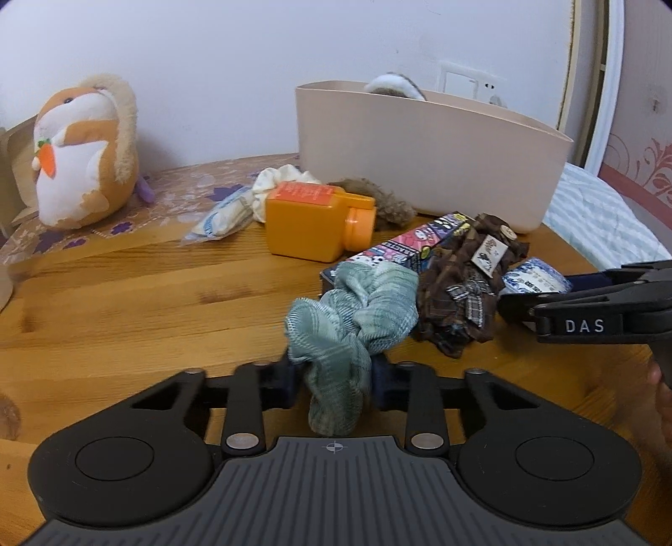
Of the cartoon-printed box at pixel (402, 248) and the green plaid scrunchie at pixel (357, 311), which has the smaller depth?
the green plaid scrunchie
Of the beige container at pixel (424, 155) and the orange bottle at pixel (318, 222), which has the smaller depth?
the orange bottle
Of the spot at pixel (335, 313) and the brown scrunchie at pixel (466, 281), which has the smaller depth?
the spot at pixel (335, 313)
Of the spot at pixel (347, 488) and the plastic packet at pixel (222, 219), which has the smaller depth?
the spot at pixel (347, 488)
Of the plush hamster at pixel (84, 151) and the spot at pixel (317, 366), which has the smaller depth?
the spot at pixel (317, 366)
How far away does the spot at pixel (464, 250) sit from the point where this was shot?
about 186 mm
